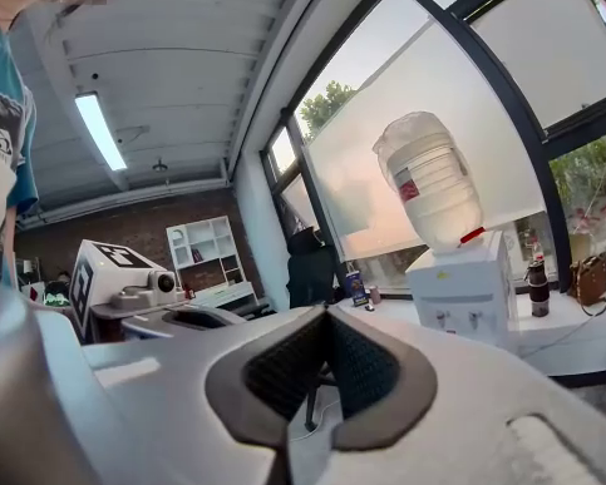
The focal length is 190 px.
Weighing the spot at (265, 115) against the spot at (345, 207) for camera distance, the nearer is the spot at (345, 207).
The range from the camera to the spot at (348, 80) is 1.16 meters.
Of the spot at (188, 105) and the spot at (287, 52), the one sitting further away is the spot at (188, 105).
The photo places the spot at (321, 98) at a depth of 1.46 meters.
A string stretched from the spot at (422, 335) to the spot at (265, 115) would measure 2.49 meters.
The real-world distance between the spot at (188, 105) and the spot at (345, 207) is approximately 2.06 meters.
